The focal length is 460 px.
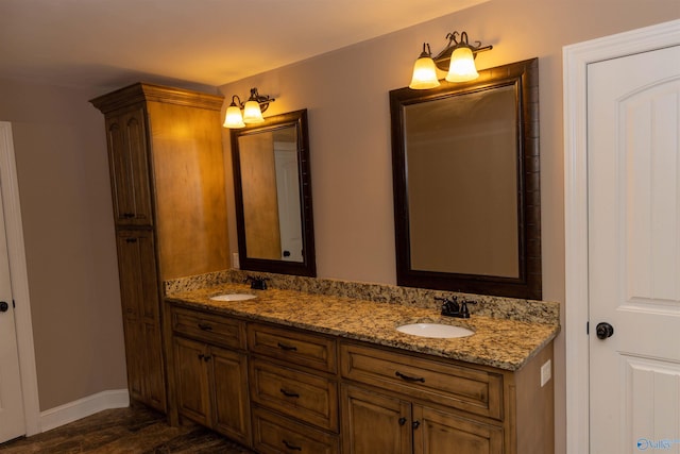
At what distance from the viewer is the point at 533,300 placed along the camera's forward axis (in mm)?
2115

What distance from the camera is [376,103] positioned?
2.61 m

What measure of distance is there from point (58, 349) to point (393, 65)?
9.91ft

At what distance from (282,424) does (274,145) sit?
1.76 m

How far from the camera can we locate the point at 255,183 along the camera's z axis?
3.28m

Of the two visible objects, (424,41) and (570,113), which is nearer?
(570,113)

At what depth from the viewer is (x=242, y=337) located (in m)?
2.65

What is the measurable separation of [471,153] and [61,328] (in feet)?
10.0

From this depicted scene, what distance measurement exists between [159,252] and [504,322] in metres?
2.20

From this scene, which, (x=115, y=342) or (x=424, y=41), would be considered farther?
(x=115, y=342)

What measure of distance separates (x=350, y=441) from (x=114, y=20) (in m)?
2.32

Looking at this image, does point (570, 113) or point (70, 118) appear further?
point (70, 118)

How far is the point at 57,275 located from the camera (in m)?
3.28

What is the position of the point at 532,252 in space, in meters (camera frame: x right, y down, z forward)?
(0.89, 0.12, 2.10)

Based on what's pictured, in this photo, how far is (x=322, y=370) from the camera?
89.4 inches

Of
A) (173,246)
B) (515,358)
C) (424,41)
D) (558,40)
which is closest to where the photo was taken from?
(515,358)

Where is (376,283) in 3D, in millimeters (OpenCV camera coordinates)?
(216, 332, 2699)

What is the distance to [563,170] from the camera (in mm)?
2008

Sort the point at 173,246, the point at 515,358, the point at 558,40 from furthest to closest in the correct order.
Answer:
the point at 173,246, the point at 558,40, the point at 515,358

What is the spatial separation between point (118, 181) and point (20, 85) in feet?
2.84

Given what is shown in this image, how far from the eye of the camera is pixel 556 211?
2047mm

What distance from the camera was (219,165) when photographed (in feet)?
11.3

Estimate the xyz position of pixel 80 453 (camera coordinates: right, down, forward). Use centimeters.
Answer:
(-165, 144, 291)
